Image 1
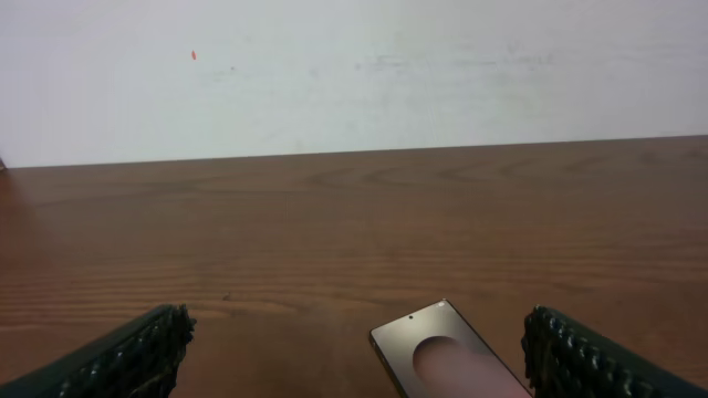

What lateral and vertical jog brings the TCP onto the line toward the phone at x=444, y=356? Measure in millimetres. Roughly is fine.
right 65 millimetres and down 149 millimetres
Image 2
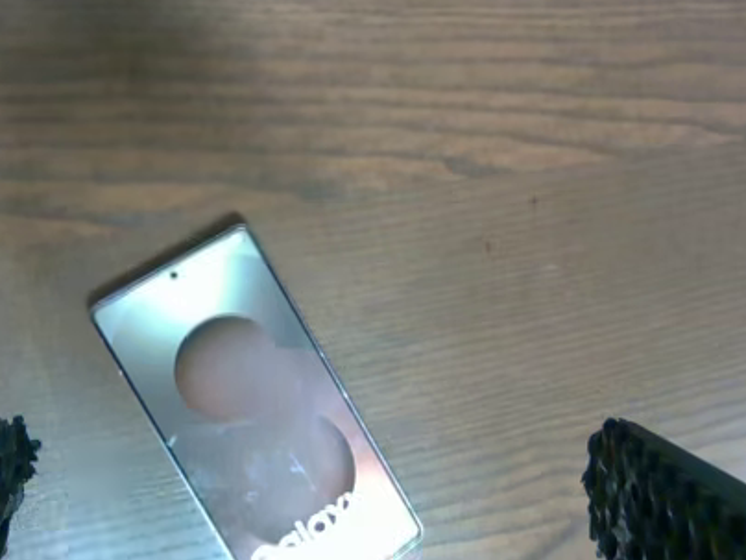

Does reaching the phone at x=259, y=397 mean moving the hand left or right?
left
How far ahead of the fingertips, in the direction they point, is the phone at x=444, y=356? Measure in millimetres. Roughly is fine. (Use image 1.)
116 millimetres
